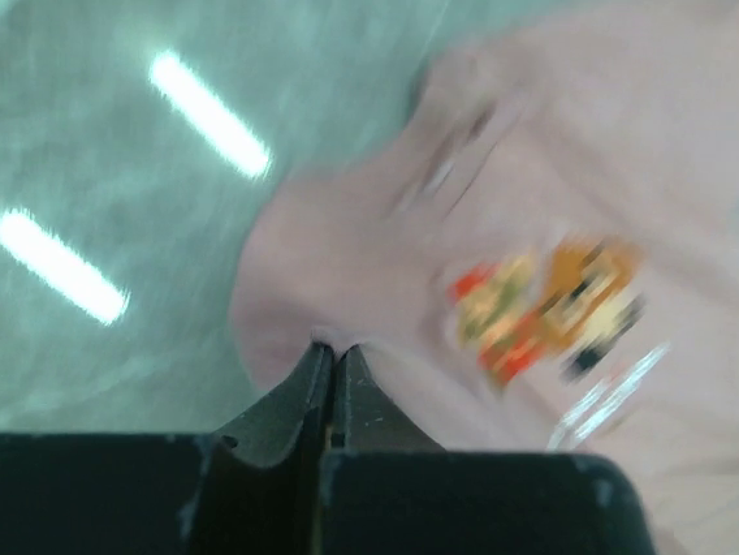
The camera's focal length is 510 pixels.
[request] Is pixel [562, 72] farther from the camera than pixel [295, 151]? Yes or no?
[reply] Yes.
[request] How much greater is the camera distance to pixel [364, 137] than to pixel [350, 361] (centimetres)? Number only.
[reply] 22.3
[request] how far is it pixel [350, 361] to pixel [106, 279]
Report lengths in centimetres. Number only.
[reply] 24.3
[request] Pick the nearer of pixel [116, 467] and pixel [319, 145].
[reply] pixel [116, 467]
[request] Depth estimate for pixel [106, 279], please. Report lengths in centimetres. Number only.
[reply] 30.7
